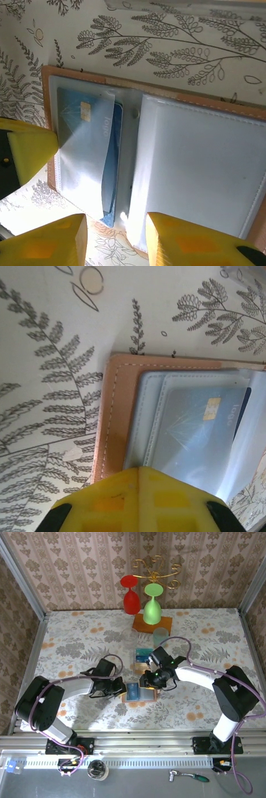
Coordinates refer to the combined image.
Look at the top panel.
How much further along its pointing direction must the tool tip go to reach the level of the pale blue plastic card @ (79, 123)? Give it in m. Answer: 0.071 metres
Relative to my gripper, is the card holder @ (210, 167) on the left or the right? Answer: Right
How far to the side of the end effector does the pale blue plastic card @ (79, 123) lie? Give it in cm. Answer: Left 2.4 centimetres
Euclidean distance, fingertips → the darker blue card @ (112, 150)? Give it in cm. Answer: 5.5 centimetres
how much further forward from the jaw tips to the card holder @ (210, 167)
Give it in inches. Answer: 0.9 inches
